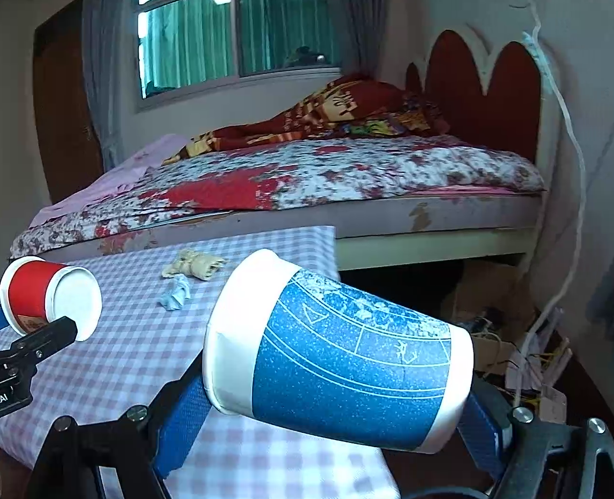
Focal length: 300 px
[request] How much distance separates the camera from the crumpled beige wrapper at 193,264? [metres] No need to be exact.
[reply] 0.48 m
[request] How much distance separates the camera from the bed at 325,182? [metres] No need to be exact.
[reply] 0.69 m
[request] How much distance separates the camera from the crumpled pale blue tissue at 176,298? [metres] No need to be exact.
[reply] 0.41 m
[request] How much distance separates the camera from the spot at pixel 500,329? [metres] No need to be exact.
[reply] 0.77 m
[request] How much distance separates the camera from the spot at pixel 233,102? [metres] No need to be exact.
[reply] 1.84 m
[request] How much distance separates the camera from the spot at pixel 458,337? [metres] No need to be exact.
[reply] 0.09 m
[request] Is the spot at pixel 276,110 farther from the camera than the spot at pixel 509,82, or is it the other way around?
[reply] the spot at pixel 276,110
